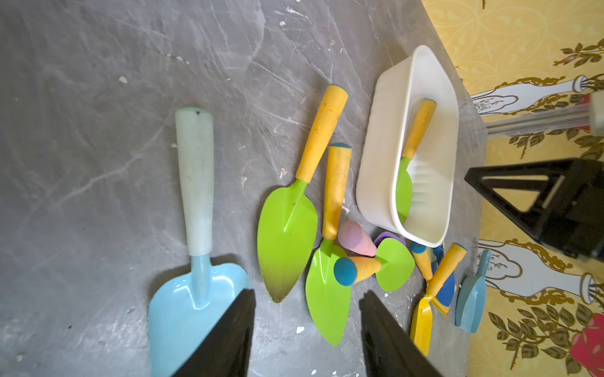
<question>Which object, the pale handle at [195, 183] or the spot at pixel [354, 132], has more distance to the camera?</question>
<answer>spot at pixel [354, 132]</answer>
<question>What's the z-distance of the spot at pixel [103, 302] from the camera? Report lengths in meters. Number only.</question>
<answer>0.139</answer>
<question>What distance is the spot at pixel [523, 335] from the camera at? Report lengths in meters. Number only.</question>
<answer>0.547</answer>
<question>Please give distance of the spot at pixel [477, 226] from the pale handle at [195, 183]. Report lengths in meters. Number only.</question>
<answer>0.757</answer>
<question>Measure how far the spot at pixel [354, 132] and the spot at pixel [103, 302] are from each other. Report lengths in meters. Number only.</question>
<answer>0.291</answer>
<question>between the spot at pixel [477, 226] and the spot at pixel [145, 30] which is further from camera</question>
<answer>spot at pixel [477, 226]</answer>
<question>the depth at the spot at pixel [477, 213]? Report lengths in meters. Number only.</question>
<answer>0.617</answer>
